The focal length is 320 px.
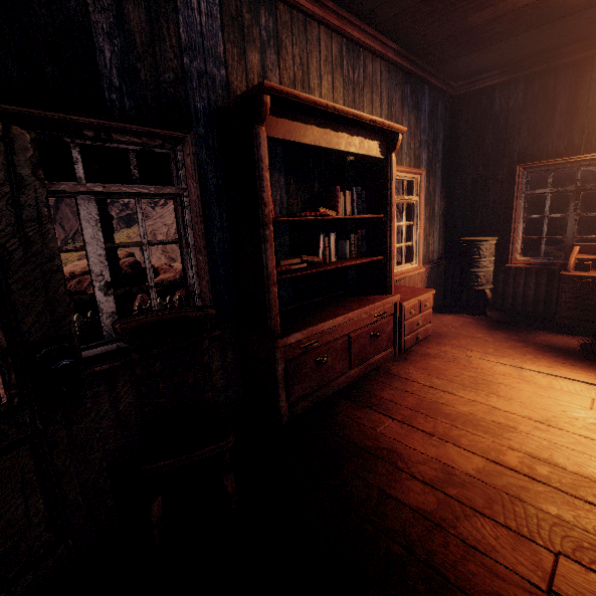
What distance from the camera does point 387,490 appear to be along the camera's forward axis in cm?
209

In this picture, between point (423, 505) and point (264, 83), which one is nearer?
point (423, 505)

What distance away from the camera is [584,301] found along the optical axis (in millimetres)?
4380

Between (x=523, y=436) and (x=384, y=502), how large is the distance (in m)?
1.33

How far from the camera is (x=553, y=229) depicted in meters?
12.8

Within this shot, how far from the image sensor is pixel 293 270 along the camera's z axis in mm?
3075

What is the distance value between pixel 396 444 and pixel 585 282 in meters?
3.90

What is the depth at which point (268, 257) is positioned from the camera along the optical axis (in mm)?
2548

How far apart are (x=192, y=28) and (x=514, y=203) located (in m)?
5.22

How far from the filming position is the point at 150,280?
253cm

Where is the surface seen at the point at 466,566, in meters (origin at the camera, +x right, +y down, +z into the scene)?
(0.85, 1.35, 1.61)

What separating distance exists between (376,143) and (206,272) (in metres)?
2.33

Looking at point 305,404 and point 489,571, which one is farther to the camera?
point 305,404

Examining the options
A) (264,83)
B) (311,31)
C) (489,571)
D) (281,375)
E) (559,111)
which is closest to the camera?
(489,571)

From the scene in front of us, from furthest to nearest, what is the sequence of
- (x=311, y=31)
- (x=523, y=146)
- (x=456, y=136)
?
(x=456, y=136), (x=523, y=146), (x=311, y=31)

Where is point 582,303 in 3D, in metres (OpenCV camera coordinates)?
(3.94, 0.07, 4.40)

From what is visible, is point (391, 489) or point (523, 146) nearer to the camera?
point (391, 489)

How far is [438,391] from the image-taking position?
322 centimetres

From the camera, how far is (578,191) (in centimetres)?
473

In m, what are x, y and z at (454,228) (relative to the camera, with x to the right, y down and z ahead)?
(3.00, -1.32, 6.08)

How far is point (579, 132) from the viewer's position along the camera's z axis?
459 cm

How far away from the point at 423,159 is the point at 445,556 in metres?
5.29

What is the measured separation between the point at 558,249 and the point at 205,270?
38.8 ft
